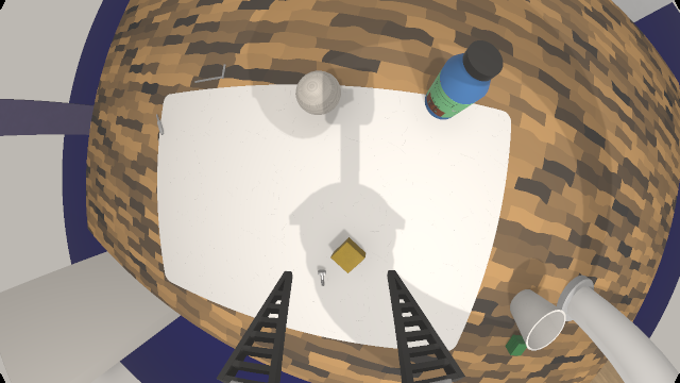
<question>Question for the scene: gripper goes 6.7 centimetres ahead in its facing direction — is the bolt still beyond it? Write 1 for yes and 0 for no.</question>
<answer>1</answer>
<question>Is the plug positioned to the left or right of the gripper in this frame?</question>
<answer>left</answer>
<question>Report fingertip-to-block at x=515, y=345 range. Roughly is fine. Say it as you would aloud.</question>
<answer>forty centimetres</answer>
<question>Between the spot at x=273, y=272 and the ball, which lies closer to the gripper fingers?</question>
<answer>the ball</answer>
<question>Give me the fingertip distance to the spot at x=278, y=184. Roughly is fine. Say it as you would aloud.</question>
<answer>twenty-three centimetres</answer>
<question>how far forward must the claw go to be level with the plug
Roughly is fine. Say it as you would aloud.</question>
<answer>twenty-nine centimetres</answer>
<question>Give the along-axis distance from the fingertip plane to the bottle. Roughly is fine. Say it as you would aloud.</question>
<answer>ten centimetres</answer>
